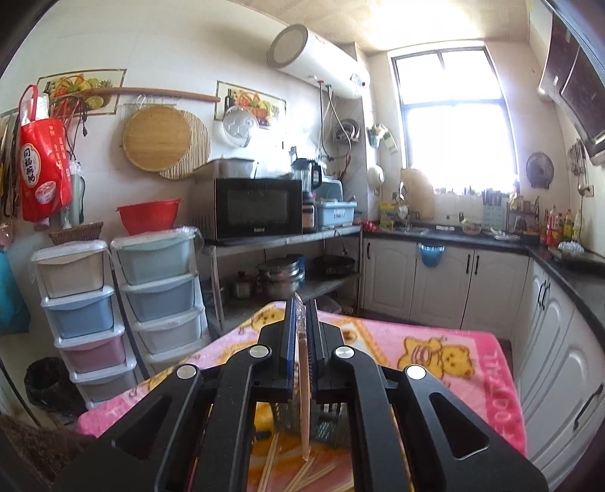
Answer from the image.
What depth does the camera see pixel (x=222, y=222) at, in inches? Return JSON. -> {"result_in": 36.0}
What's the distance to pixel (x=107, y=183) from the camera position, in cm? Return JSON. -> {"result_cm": 77.8}
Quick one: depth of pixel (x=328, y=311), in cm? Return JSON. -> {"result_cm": 146.7}
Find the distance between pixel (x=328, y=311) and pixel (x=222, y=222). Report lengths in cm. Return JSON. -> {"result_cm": 90.6}
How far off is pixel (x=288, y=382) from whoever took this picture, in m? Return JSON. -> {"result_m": 0.068}
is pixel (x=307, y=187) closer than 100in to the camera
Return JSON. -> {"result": true}
